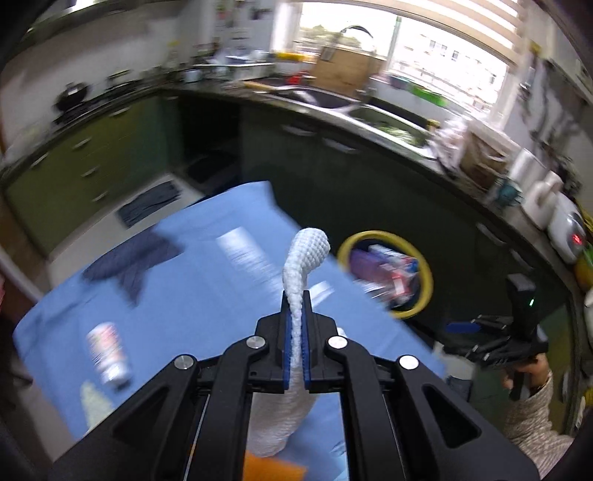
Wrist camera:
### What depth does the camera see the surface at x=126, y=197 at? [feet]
4.7

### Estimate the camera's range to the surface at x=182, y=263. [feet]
1.2

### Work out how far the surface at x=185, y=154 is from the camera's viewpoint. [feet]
4.6

